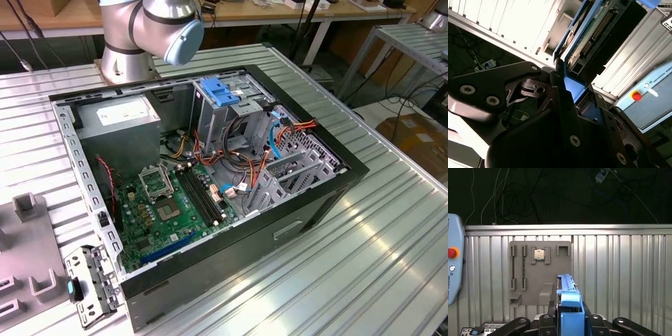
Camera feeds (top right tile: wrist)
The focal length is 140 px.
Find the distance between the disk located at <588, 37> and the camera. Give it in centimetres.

The camera is 12 centimetres from the disk located at <588, 37>.

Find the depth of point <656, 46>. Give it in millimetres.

About 454 millimetres from the camera.

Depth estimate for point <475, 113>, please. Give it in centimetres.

6 centimetres or so.

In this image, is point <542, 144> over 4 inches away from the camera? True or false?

False

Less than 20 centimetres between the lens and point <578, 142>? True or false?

True

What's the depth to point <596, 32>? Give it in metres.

Roughly 0.12 metres.

